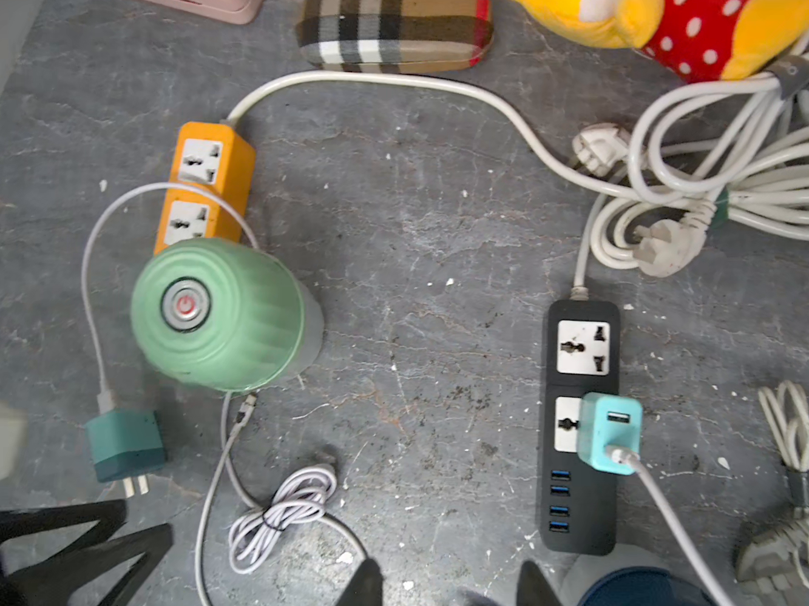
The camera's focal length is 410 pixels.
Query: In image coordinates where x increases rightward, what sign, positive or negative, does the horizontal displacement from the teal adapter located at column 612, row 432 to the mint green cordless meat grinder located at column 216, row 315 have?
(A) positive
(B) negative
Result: B
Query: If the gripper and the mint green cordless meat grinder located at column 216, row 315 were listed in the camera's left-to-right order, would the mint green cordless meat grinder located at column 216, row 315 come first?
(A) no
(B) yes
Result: B
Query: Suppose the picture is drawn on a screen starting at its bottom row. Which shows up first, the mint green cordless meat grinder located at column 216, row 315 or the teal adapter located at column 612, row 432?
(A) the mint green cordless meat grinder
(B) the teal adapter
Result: B
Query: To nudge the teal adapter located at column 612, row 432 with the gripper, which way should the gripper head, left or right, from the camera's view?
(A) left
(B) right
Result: B
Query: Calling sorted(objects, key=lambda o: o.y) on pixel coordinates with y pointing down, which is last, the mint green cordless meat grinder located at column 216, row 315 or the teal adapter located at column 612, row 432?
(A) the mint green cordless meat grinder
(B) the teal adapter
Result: B
